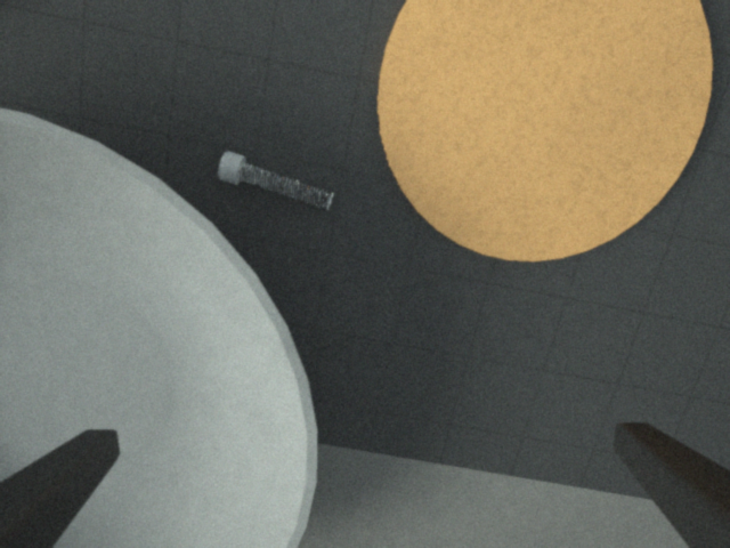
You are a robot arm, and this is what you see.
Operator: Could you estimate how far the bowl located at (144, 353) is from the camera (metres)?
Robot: 0.174 m.
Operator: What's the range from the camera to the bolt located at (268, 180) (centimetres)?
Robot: 15.5 cm.
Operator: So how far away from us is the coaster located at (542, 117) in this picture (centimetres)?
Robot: 15.3 cm.
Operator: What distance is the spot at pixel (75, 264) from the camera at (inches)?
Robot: 6.5 in.
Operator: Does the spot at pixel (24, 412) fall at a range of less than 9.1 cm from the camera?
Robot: No.
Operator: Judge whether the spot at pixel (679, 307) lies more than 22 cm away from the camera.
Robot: No.
